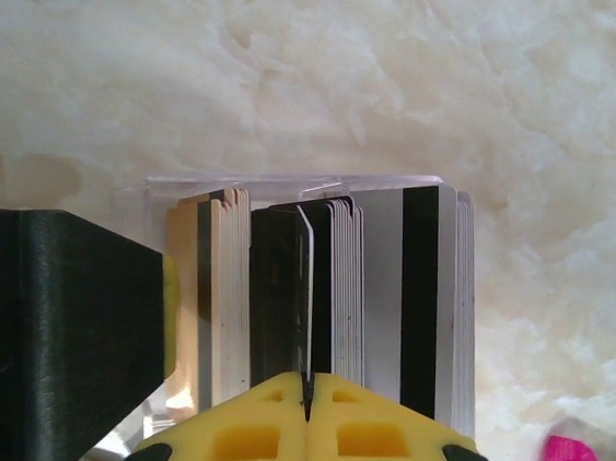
Q1. The single card at pixel [306, 297] and point [78, 86]: which one is nearer to the camera? Answer in a sentence.
A1. Pretty sure it's the single card at pixel [306, 297].

Q2. Tell me the distance between the camera and point [213, 351]. Tell me briefly.
A2. Maybe 137 millimeters.

Q3. Is point [163, 3] in excess of 300 millimeters from the lens?
A3. No.

Q4. the depth at point [463, 111]? Tell me briefly.
A4. 223 millimeters, roughly.

Q5. If I'm looking through this camera, how far away is point [158, 399]? Tell me briefly.
A5. Estimated at 182 millimeters.

Q6. Where along the depth axis is point [256, 123], counting from the camera? Answer in a sentence.
A6. It's 197 millimeters away.

Q7. Tell me the distance between the camera and point [241, 181]. Answer in a sentence.
A7. It's roughly 195 millimeters from the lens.

